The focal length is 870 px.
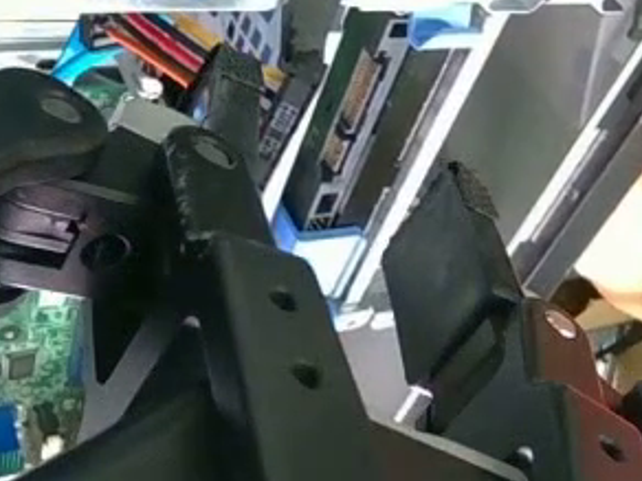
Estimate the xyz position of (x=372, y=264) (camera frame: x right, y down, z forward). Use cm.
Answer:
(1.5, 0.7, 26.6)

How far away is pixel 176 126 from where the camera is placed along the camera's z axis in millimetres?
126

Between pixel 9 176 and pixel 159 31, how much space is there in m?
0.076

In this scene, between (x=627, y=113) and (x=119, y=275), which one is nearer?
(x=119, y=275)

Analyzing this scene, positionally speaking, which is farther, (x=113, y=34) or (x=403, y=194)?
(x=403, y=194)

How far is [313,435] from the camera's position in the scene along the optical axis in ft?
0.258

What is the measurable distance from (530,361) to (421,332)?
0.106ft

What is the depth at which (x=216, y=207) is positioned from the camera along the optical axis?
11.1 cm

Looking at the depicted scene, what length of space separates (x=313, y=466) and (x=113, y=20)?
0.121 metres

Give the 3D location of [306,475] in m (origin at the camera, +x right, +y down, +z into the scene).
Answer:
(-0.001, 0.020, 0.075)

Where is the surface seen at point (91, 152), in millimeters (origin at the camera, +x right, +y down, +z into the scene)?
(-29, -11, 108)

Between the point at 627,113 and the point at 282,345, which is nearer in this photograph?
the point at 282,345

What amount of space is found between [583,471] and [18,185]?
0.070 metres

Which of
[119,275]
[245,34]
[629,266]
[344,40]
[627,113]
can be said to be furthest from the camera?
[629,266]

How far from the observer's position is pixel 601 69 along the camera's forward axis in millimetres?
244

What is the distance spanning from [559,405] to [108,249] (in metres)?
0.060

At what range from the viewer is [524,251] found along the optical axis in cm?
27.3

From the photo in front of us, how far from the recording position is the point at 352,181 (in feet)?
0.765

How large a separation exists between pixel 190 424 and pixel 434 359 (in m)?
0.065

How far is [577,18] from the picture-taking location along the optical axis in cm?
25.6

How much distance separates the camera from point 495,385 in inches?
4.77

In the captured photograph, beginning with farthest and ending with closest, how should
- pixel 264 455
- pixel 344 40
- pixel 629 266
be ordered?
pixel 629 266, pixel 344 40, pixel 264 455

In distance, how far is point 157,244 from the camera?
11.3cm
